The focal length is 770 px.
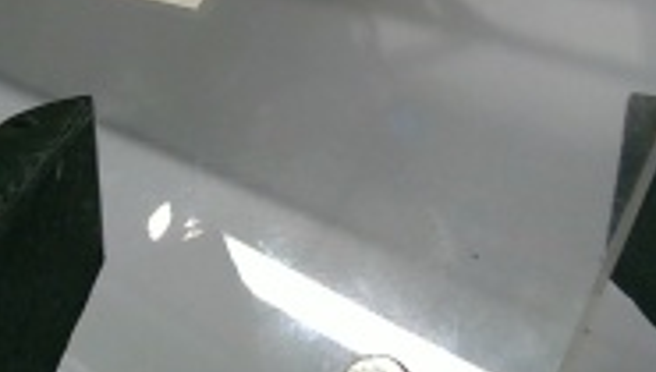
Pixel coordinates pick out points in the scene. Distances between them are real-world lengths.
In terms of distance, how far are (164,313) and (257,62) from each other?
0.062 m

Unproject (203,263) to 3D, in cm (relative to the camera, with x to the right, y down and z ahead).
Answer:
(-2.7, 1.6, 16.7)

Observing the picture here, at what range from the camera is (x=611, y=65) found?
0.496ft

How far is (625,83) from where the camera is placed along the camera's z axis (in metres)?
0.149

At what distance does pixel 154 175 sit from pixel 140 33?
0.148 ft

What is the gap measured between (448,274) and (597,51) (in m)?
0.054

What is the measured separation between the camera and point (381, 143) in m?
0.163

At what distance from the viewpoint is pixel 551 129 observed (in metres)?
0.150

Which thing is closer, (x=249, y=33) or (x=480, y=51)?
(x=480, y=51)

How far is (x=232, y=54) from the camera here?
7.40 inches

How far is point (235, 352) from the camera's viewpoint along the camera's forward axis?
0.156 meters

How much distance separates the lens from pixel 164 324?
165 mm

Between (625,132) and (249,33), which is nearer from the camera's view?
(625,132)

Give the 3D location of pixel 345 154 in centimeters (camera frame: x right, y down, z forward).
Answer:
(0.4, -0.7, 16.5)

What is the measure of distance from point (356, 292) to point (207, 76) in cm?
6.9

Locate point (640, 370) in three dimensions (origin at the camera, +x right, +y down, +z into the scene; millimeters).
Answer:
(50, 29, 129)

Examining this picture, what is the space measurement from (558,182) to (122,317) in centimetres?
9.5

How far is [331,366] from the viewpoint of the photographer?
148 mm

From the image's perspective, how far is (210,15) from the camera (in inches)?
7.72
